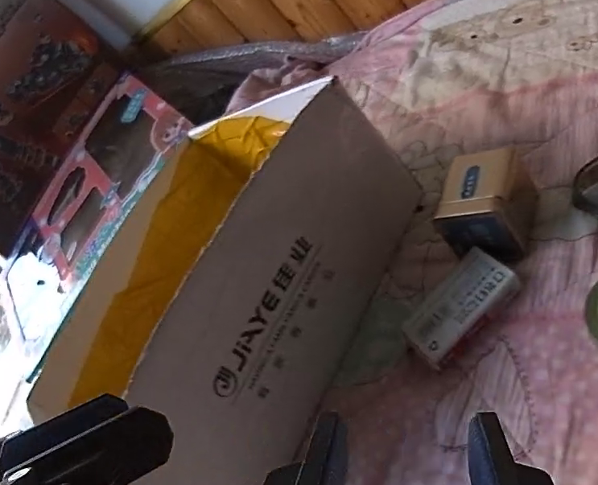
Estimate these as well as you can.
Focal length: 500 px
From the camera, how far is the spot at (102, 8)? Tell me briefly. The camera is 84.5 centimeters from the spot at (102, 8).
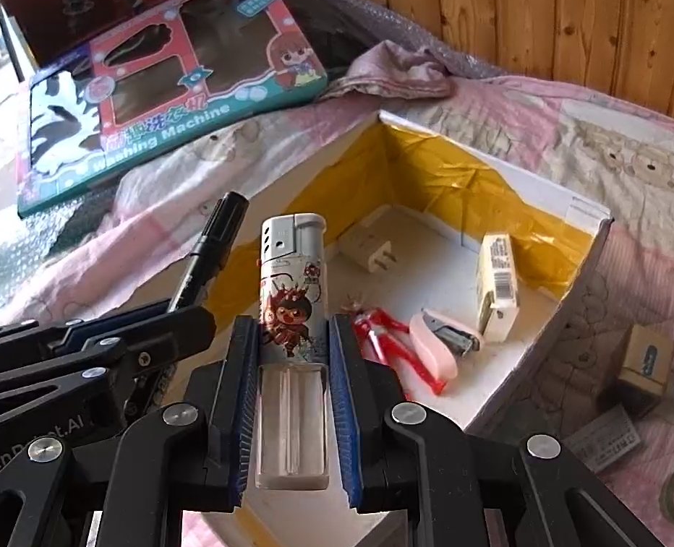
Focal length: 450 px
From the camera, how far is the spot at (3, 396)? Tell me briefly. The camera is 8.8 centimeters from the spot at (3, 396).
